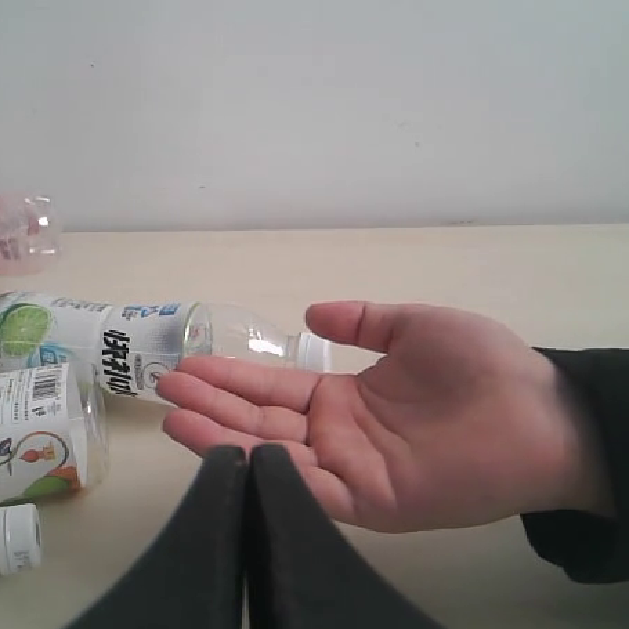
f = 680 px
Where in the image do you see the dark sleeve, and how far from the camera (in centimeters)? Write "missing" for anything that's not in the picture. [620, 458], 21 cm
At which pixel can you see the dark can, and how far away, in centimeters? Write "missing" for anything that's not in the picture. missing
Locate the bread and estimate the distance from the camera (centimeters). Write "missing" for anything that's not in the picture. missing
